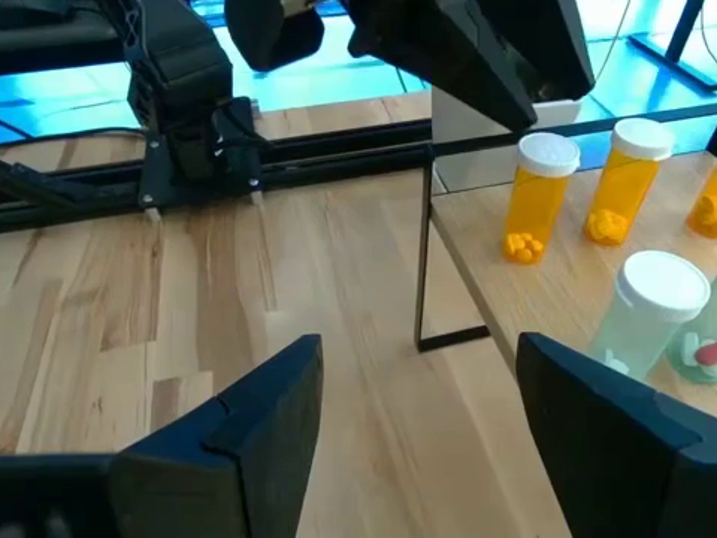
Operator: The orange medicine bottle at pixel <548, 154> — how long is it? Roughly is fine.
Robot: Estimated 0.06 m.
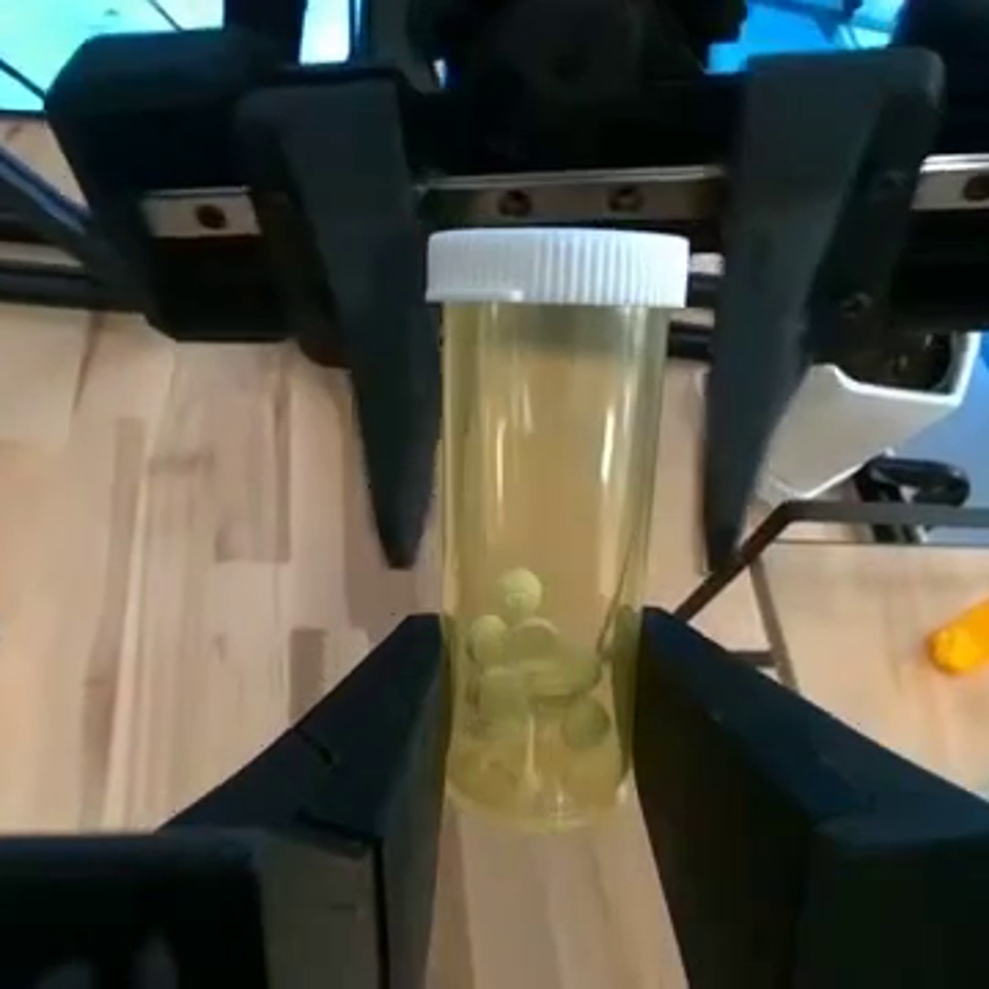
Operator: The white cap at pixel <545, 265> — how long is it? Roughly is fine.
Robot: Estimated 0.03 m.
